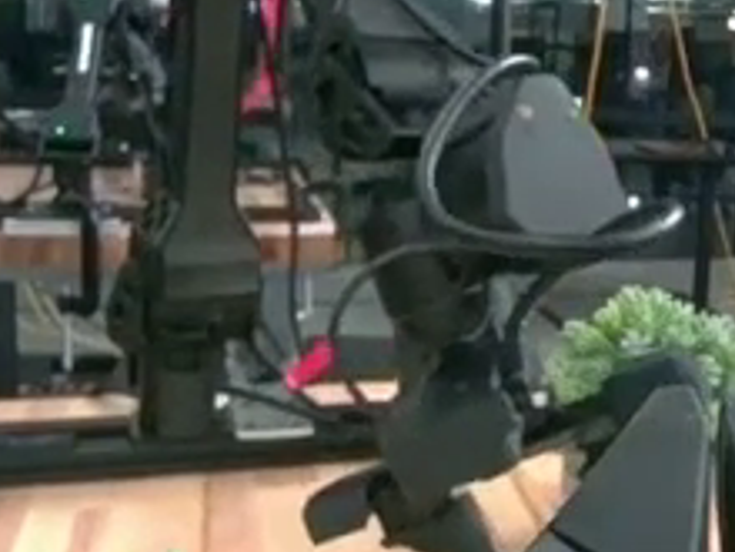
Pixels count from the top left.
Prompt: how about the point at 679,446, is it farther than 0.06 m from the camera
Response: Yes

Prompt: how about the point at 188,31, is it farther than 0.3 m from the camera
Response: Yes

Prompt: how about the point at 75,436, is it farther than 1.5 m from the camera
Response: No

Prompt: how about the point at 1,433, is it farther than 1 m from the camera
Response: No

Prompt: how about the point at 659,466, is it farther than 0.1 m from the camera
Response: No

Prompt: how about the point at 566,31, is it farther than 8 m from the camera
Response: No

